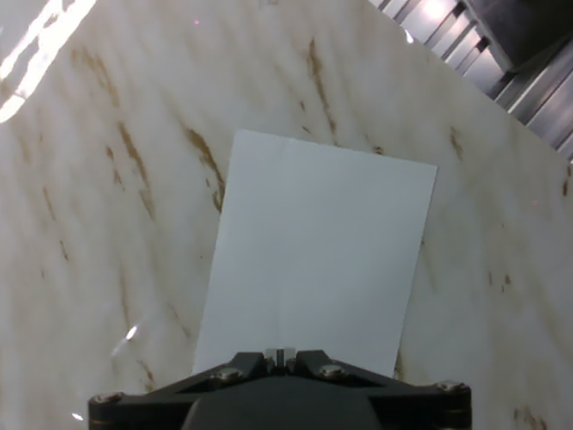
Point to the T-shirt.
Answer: Not in the image
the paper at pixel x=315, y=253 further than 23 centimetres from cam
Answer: Yes
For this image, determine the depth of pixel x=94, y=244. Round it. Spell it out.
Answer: Fifty-eight centimetres
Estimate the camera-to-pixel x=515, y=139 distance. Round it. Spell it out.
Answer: Fifty-three centimetres
